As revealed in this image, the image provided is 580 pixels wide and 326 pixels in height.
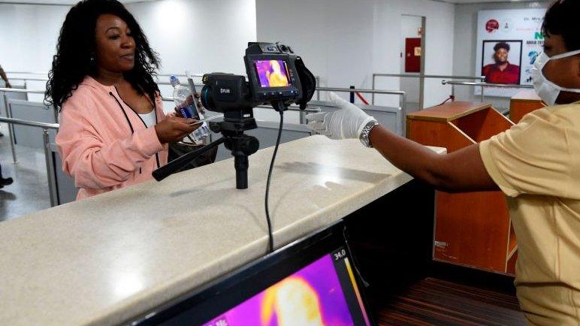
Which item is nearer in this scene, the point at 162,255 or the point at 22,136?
the point at 162,255

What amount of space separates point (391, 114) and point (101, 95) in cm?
322

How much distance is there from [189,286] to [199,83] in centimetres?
787

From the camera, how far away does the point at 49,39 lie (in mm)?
11299

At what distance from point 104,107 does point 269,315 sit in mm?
916

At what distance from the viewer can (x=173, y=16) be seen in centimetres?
985

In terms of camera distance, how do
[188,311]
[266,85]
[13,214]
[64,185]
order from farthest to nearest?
[13,214] → [64,185] → [266,85] → [188,311]

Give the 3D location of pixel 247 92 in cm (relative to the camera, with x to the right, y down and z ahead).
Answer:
(-8, -14, 102)

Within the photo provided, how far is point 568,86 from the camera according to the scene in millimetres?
905

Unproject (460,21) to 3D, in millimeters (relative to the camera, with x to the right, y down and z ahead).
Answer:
(3818, -3162, 11280)

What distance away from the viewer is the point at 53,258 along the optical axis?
0.75m

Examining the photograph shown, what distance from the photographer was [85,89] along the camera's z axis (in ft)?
4.67

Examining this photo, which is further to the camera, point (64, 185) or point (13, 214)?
point (13, 214)

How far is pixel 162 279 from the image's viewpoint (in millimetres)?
673

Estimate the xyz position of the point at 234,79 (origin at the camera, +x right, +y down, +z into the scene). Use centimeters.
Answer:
(-11, -16, 101)

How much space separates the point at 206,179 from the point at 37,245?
44cm

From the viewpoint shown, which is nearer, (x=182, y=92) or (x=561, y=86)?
(x=561, y=86)

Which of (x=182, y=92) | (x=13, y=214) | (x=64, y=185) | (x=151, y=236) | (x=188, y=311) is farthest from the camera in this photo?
(x=13, y=214)

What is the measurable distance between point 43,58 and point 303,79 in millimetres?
11538

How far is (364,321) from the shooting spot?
894 millimetres

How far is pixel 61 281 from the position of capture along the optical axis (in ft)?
2.22

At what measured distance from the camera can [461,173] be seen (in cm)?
92

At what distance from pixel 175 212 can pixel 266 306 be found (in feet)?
0.99
